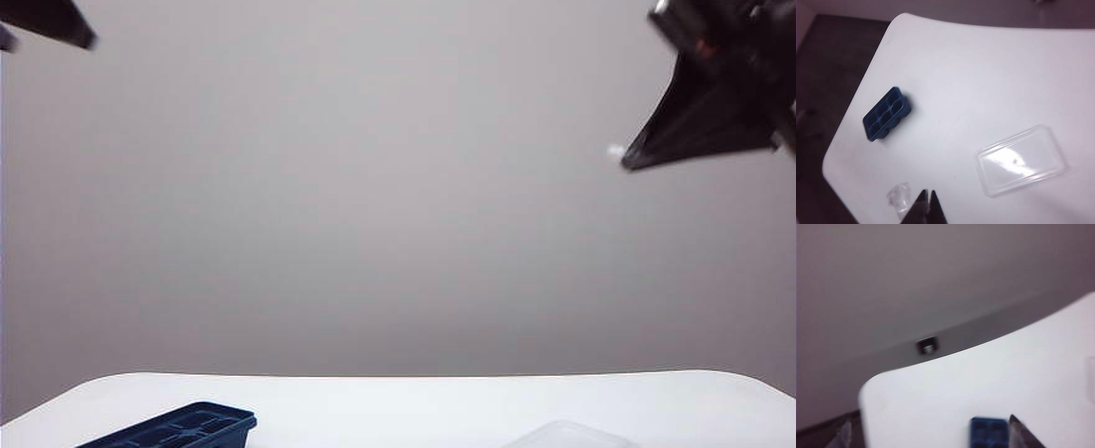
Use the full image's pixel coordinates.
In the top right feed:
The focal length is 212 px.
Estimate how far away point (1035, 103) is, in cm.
30.3
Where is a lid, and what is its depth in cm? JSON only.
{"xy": [1021, 159], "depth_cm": 29.1}
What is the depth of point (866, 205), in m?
0.426
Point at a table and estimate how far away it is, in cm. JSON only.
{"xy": [983, 74], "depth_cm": 36.9}
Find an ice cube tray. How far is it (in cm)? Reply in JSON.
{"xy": [886, 113], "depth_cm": 44.0}
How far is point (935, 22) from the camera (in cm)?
48.4
